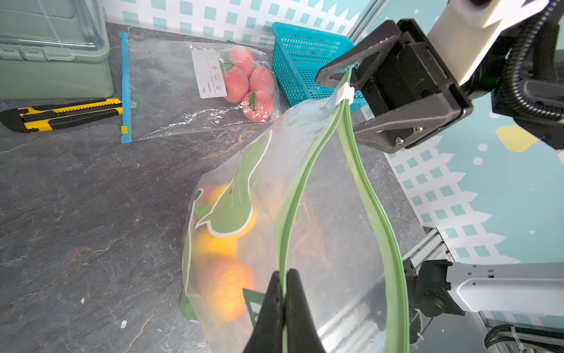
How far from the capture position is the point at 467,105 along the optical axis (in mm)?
160

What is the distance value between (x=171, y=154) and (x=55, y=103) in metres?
0.186

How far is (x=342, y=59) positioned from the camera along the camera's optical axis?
0.162 metres

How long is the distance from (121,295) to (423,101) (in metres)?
0.421

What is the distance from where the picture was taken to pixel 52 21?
23.7cm

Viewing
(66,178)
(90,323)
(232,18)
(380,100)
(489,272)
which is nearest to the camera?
(380,100)

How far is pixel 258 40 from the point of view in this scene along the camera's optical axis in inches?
26.01

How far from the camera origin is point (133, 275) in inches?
11.42

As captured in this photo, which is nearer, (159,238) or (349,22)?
(159,238)

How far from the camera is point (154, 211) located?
33.3 centimetres

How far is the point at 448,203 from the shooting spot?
2.079 ft

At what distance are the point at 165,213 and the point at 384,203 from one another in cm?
57.7

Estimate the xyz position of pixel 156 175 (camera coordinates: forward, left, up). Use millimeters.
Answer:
(356, 231, -8)

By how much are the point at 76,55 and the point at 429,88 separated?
42.5 centimetres

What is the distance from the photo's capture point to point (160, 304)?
0.291 m

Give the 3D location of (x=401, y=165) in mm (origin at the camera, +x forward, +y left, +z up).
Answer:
(737, -438, 18)

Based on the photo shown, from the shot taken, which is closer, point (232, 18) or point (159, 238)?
point (159, 238)

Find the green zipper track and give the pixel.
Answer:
(305, 170)
